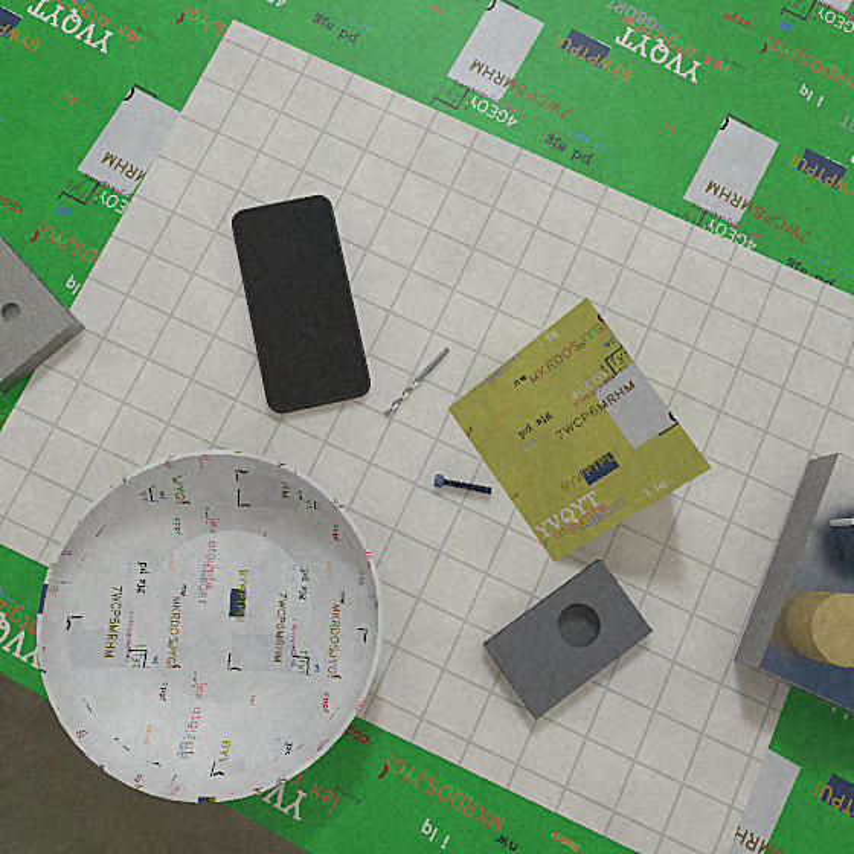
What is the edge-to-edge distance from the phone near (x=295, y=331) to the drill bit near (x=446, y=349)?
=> 1.9 centimetres
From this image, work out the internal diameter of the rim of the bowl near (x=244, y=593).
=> 21.4 centimetres
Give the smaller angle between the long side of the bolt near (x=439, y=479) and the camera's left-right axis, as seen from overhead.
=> 11 deg
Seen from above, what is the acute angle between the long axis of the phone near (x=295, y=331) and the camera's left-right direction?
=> 77 deg
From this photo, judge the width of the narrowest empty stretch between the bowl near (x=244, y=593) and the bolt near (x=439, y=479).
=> 7.4 centimetres
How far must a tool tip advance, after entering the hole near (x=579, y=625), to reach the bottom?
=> 1.2 centimetres
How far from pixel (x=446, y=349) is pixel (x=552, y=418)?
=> 9.9 centimetres
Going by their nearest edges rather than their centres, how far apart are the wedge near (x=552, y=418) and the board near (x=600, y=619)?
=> 1.6 centimetres
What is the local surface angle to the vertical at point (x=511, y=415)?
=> 52 deg
